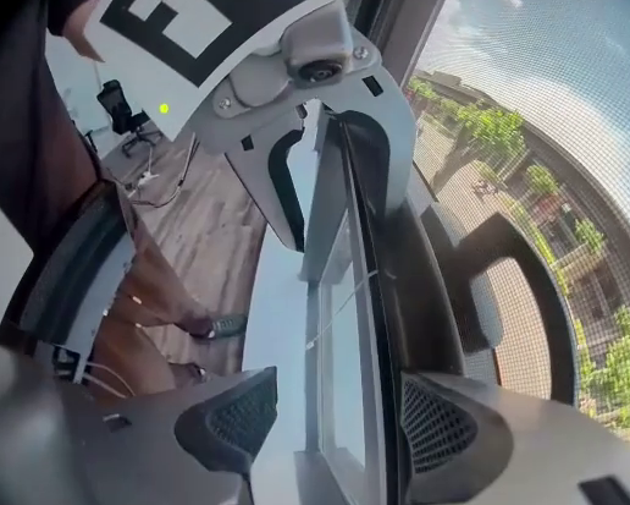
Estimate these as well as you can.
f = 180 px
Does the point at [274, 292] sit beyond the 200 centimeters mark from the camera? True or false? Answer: false
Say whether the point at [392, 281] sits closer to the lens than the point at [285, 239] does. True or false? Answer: true
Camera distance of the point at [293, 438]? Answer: around 58 centimeters
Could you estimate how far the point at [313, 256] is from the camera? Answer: around 88 centimeters
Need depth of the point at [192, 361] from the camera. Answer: around 81 centimeters
